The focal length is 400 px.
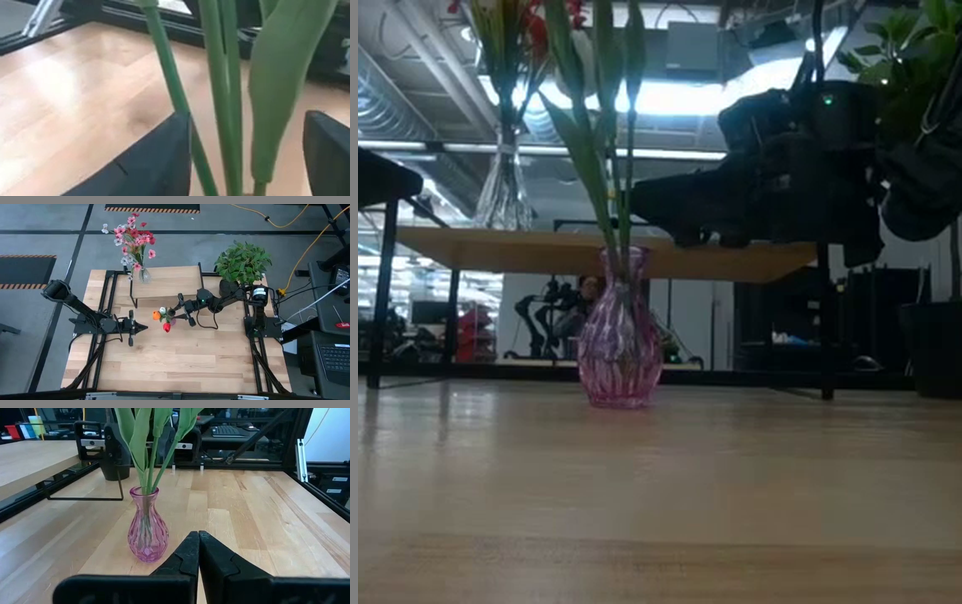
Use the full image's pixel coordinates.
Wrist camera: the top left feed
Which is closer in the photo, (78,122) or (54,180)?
(54,180)

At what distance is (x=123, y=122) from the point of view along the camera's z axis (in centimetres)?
37.8

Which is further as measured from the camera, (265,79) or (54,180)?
(54,180)

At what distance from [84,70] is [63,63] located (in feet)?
0.104

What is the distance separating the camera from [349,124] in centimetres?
39.2

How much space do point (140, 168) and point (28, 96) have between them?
36.4 cm

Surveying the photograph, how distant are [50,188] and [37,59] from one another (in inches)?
9.14

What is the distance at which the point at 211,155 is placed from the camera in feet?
1.114

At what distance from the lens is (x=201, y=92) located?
0.436 meters

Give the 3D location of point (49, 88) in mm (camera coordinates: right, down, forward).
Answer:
(-130, -11, 428)

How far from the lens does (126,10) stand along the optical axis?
24.22 inches

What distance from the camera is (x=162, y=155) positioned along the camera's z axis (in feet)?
0.261

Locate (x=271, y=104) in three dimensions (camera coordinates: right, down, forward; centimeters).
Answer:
(3.1, 0.2, 12.5)

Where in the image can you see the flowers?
(227, 31)

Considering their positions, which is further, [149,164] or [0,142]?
[0,142]

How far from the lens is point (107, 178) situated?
7.1 cm

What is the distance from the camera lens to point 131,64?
489mm

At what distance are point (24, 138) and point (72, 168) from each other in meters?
0.061
